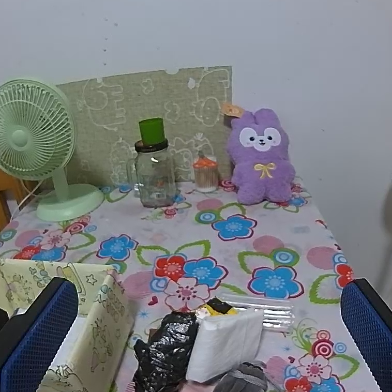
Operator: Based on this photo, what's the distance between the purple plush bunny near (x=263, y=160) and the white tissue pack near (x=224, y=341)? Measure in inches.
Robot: They're about 17.9 inches apart.
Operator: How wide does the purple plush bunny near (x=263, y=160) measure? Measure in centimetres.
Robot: Somewhere near 13.0 centimetres.
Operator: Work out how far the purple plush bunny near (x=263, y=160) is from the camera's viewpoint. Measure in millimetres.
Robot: Its depth is about 667 millimetres.
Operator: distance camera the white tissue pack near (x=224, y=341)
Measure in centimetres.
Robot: I'd say 27.6 centimetres.
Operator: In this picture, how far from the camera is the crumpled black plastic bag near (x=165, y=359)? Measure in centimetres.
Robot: About 27.9 centimetres.
